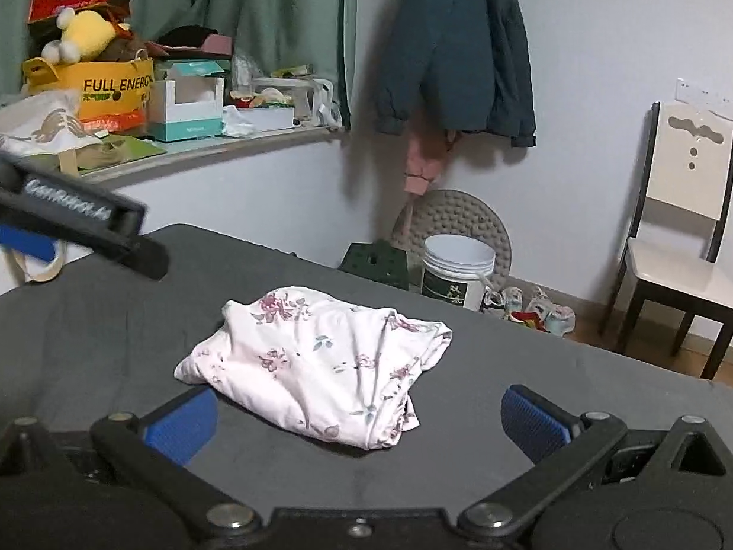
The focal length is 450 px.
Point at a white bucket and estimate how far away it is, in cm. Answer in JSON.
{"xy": [456, 269], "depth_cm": 139.8}
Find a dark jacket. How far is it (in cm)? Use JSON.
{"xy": [459, 47], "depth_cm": 113.9}
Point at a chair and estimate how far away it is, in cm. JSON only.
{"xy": [680, 271], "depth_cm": 110.8}
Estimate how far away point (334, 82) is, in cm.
126.1
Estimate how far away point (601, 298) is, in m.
1.569
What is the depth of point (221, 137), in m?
0.978
